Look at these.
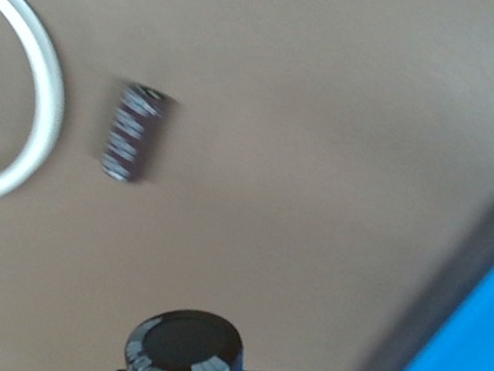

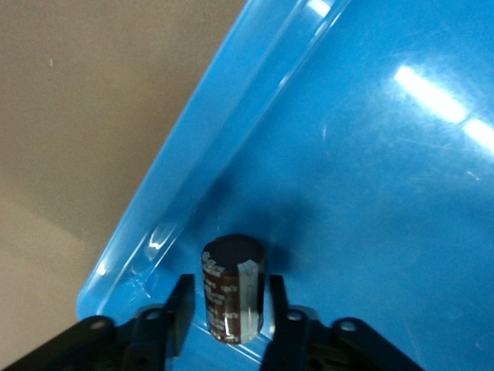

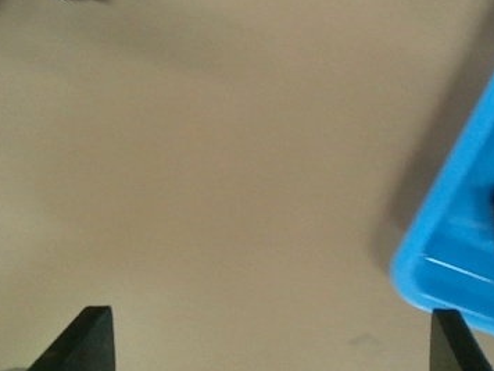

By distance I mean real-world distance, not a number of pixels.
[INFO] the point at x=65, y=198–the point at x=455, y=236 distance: 30.0cm
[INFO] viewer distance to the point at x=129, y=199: 42.9cm
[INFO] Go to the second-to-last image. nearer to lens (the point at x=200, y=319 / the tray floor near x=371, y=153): the tray floor near x=371, y=153
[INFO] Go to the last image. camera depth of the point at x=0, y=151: 43.0cm
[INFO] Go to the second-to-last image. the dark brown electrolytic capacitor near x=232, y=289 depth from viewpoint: 12.4cm
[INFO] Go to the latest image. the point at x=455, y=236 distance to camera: 38.4cm
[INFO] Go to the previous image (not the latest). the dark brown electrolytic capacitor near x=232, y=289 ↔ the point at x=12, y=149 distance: 13.3cm
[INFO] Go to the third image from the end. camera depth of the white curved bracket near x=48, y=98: 34.1cm
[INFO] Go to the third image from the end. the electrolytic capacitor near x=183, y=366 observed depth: 12.2cm
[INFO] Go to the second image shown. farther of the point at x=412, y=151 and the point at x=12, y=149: the point at x=12, y=149
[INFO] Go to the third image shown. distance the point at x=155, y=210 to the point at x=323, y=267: 13.9cm
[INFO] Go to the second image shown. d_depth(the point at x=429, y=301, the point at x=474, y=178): 3.1cm
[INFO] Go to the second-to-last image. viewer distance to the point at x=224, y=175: 13.8cm
